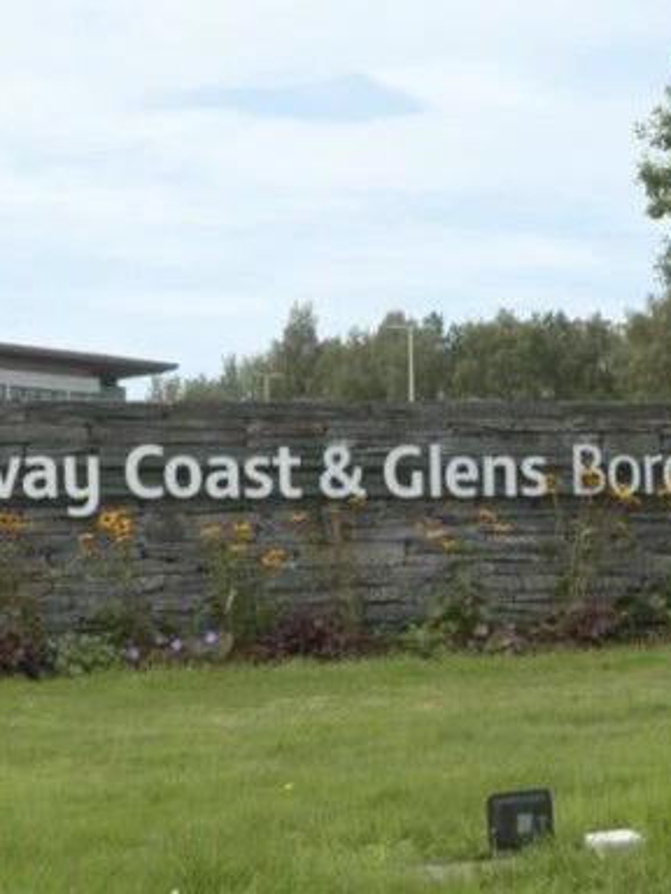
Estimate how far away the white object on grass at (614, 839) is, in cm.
551.2
